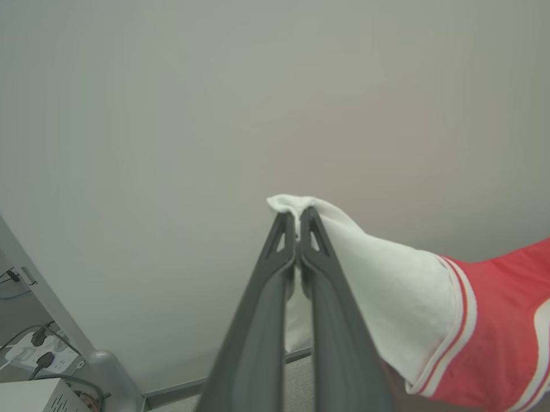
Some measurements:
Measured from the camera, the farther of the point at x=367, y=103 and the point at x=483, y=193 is the point at x=483, y=193.
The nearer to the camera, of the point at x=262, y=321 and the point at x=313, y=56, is the point at x=262, y=321.
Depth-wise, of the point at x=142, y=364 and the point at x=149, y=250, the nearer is the point at x=149, y=250.
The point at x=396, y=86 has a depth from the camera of 14.8 in.
